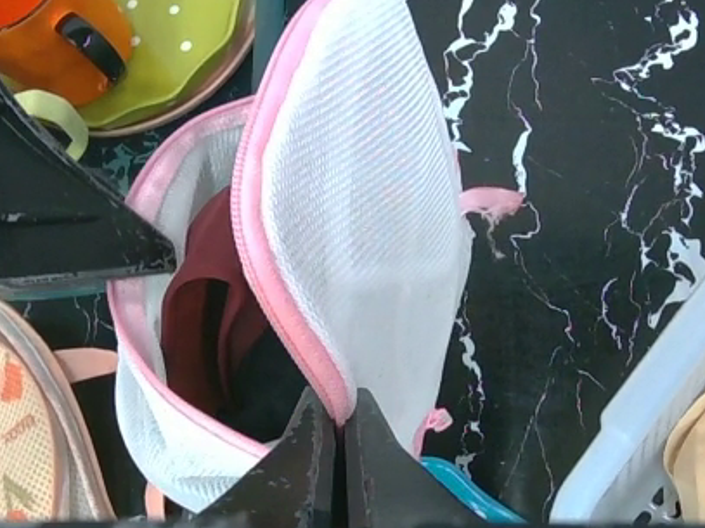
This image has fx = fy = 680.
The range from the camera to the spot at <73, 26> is 37 cm.
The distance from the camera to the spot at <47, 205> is 24 cm.
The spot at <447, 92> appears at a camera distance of 43 cm.
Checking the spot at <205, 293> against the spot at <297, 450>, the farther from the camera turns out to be the spot at <205, 293>.
